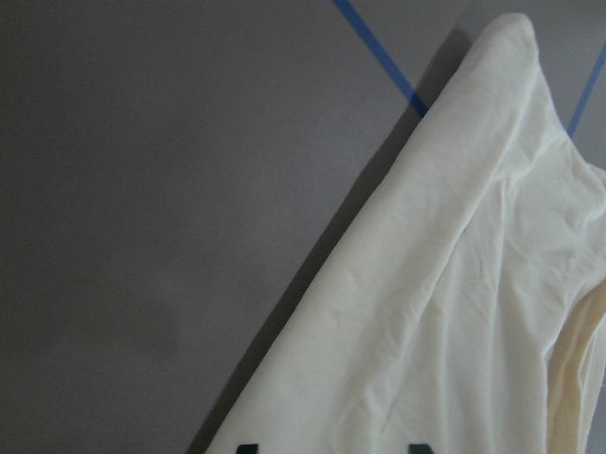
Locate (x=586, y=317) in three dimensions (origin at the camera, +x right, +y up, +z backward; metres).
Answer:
(0.247, -0.077, -0.382)

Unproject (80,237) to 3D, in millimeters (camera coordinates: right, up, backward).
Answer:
(-92, -3, -182)

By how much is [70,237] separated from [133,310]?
0.040 meters

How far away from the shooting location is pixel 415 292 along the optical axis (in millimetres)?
267

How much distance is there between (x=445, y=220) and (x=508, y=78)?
0.121 m

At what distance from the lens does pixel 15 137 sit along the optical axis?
0.171m

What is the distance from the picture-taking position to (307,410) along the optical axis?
9.06 inches

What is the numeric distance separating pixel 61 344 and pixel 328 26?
8.46 inches

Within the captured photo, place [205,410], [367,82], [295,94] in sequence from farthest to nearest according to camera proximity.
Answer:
[367,82], [295,94], [205,410]

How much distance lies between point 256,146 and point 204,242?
0.057m

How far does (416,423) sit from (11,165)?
0.250 metres

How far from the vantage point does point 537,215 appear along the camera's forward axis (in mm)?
358

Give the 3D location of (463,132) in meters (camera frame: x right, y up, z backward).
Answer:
(0.105, 0.064, -0.289)

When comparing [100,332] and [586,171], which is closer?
[100,332]

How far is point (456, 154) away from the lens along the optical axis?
0.286 meters

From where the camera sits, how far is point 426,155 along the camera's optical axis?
27.6 centimetres

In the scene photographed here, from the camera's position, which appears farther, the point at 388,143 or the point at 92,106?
the point at 388,143

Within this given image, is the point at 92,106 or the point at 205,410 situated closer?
the point at 92,106

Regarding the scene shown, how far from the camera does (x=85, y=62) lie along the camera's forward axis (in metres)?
0.186

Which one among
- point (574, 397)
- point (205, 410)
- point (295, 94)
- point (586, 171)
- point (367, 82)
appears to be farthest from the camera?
point (586, 171)

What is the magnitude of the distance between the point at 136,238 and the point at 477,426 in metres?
0.253

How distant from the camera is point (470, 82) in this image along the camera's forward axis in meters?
0.299

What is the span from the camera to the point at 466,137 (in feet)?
0.951
